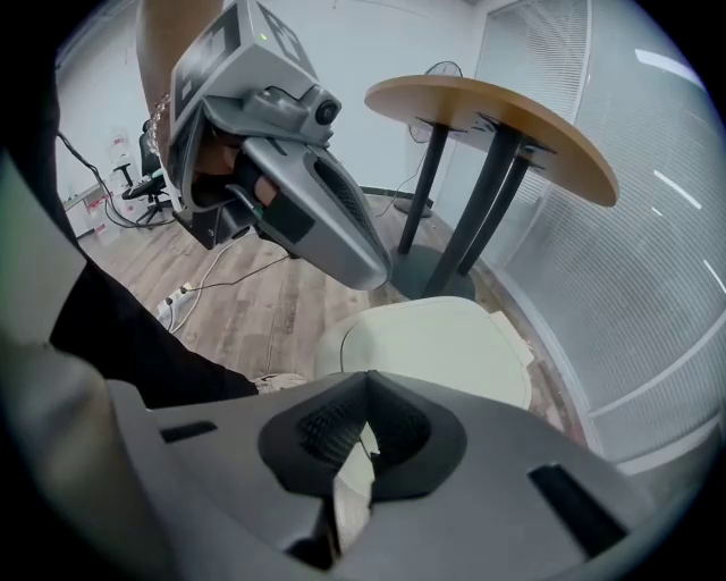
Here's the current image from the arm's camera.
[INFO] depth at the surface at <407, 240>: 0.9 metres.
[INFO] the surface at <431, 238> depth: 1.2 metres.
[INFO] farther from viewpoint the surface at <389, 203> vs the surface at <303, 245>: The surface at <389, 203>.
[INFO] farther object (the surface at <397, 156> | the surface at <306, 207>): The surface at <397, 156>.
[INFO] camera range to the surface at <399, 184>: 1.7 metres.
